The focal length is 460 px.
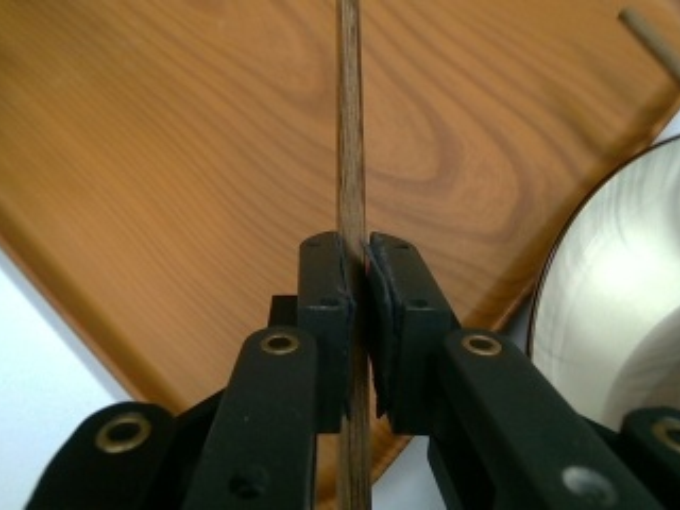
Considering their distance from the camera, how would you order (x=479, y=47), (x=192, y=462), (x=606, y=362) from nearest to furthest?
1. (x=192, y=462)
2. (x=606, y=362)
3. (x=479, y=47)

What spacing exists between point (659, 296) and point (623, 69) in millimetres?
94

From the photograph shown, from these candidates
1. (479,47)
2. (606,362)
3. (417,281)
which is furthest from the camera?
(479,47)

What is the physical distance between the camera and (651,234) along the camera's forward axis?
15.7 cm

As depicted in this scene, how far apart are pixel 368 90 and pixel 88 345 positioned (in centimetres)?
13.4

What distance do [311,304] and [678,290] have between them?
141 millimetres

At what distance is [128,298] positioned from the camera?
0.151 m

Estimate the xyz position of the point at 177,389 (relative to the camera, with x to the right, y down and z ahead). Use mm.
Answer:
(-51, 42, 142)

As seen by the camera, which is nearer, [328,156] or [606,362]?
[606,362]

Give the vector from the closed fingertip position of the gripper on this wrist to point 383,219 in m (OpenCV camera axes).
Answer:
(0.013, -0.019, 0.051)

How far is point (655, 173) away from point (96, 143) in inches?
7.57

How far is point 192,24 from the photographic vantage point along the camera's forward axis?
187mm

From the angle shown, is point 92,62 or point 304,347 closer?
point 304,347

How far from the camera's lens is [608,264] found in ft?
0.500

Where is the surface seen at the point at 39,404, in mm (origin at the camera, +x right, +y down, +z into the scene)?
(-96, 48, 141)

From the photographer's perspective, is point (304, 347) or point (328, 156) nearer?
point (304, 347)

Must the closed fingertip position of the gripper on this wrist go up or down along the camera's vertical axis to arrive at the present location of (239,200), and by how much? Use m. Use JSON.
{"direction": "up", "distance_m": 0.026}

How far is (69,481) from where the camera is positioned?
0.049 meters

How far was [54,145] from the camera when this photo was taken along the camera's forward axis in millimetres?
167

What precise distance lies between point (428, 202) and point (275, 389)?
0.119 metres

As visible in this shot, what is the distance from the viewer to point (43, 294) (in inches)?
5.56

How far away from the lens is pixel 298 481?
0.156 feet

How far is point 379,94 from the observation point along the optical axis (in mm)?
180

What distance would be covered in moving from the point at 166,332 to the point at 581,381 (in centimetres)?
12.9

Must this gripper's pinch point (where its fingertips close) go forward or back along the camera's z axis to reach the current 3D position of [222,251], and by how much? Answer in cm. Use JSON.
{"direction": "forward", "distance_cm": 4.5}

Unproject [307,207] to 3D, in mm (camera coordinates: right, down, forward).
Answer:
(-12, -17, 164)

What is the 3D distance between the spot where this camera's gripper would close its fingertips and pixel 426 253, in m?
0.055
